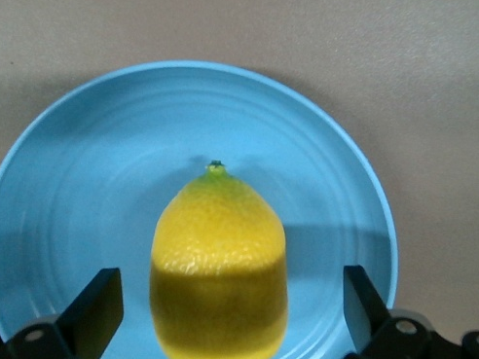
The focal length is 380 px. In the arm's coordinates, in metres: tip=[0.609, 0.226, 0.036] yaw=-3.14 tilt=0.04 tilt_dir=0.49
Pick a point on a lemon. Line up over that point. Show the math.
Lemon: pixel (218, 265)
Going straight down, the gripper lands at: (233, 271)
Gap right in the image ~ -0.003 m
Gap up in the image ~ 0.016 m
Image right, in the arm's axes = (cos(yaw), sin(yaw)) = (cos(-3.14), sin(-3.14)) = (-1.000, -0.002)
Image up, in the arm's axes = (-sin(yaw), cos(yaw)) = (0.002, -1.000)
Move = gap right * image right + gap up * image up = -0.003 * (-1.000, -0.002) + 0.016 * (0.002, -1.000) = (0.003, -0.016) m
New position = tip + move = (0.609, 0.226) + (0.003, -0.016) = (0.612, 0.210) m
Distance to move = sqrt(0.003**2 + (-0.016)**2) = 0.016 m
Lined up to begin with (within 0.02 m)? 0.016 < 0.02, so yes
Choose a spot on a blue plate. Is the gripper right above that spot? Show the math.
Blue plate: pixel (60, 181)
Going straight down, the gripper lands at: (233, 271)
Gap right in the image ~ -0.084 m
Gap up in the image ~ 0.035 m
Image right, in the arm's axes = (cos(yaw), sin(yaw)) = (cos(-3.14), sin(-3.14)) = (-1.000, -0.002)
Image up, in the arm's axes = (-sin(yaw), cos(yaw)) = (0.002, -1.000)
Move = gap right * image right + gap up * image up = -0.084 * (-1.000, -0.002) + 0.035 * (0.002, -1.000) = (0.084, -0.035) m
New position = tip + move = (0.609, 0.226) + (0.084, -0.035) = (0.693, 0.191) m
Distance to move = sqrt(0.084**2 + (-0.035)**2) = 0.091 m
Lined up (within 0.02 m)? 0.091 >= 0.02, so no
